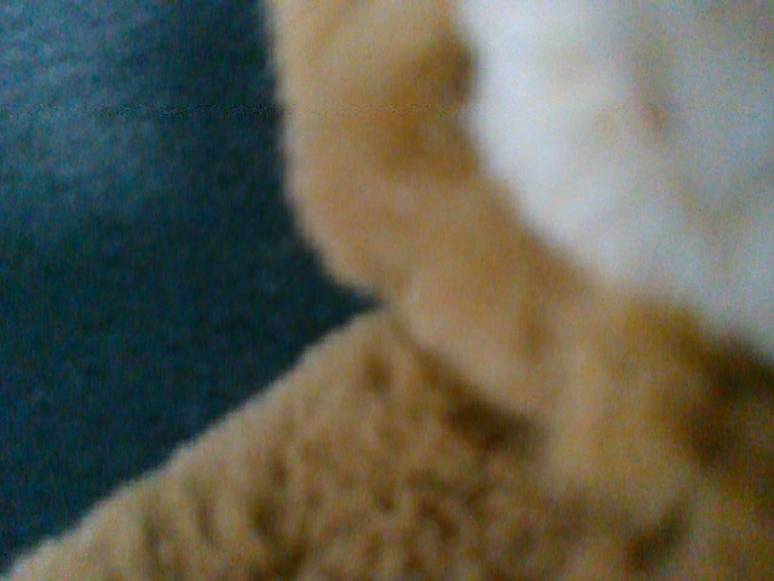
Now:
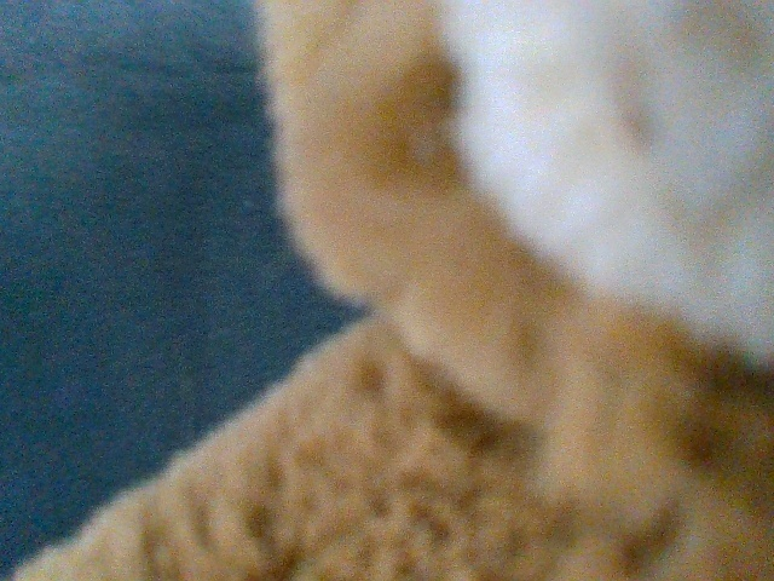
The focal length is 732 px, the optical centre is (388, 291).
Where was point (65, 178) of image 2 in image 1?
out of view
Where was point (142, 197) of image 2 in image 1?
out of view
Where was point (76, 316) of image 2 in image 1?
out of view
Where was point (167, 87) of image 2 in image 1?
out of view
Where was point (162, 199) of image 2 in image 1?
out of view
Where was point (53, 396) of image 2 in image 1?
out of view
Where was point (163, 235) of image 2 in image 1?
out of view
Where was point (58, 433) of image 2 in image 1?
out of view
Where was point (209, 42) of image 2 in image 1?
out of view
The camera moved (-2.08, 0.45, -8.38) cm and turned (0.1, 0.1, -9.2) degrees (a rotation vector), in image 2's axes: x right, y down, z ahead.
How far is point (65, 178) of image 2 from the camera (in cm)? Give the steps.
Same point in image 1: out of view, so can't triangulate
Estimated depth ≈ 13.8 cm
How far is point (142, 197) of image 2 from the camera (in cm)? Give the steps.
Same point in image 1: out of view, so can't triangulate
Estimated depth ≈ 13.8 cm
